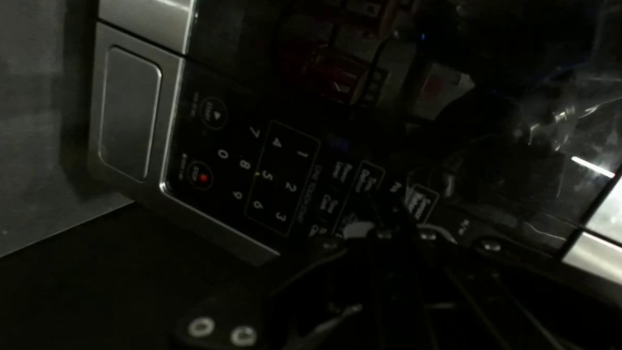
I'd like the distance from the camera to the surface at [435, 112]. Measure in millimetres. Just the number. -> 166
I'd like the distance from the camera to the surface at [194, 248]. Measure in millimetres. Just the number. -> 331
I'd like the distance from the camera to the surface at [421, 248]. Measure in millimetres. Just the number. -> 119
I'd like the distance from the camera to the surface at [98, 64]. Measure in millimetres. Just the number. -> 222
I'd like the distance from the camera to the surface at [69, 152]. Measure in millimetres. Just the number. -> 267
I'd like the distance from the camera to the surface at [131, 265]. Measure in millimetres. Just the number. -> 292
